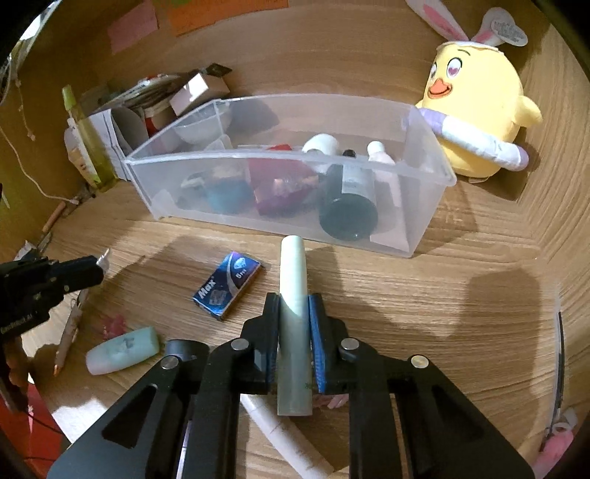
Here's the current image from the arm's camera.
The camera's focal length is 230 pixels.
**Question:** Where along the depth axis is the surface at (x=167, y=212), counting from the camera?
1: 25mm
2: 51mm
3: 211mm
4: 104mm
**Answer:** 3: 211mm

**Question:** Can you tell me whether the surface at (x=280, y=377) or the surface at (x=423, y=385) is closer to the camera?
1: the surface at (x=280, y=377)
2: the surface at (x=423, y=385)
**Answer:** 2: the surface at (x=423, y=385)

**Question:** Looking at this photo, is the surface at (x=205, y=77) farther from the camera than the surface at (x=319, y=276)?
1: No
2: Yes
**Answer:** 2: Yes

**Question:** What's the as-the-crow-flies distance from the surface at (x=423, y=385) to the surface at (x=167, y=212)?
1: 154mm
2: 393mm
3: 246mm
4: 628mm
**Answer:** 3: 246mm

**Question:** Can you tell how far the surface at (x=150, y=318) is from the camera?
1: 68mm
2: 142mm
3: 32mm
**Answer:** 2: 142mm

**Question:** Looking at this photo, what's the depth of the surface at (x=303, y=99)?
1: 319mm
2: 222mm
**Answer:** 2: 222mm

